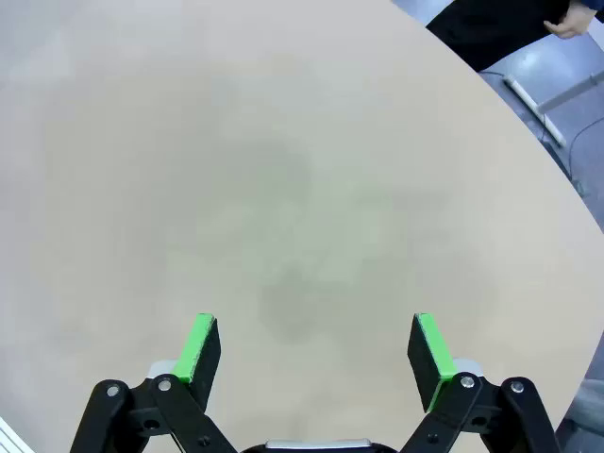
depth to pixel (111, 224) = 24.2 cm.
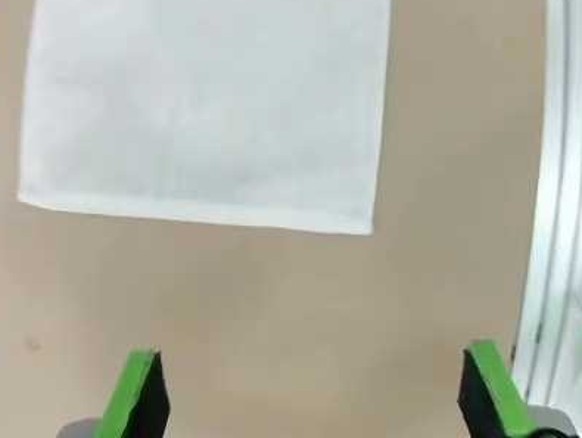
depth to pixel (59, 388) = 53.7 cm.
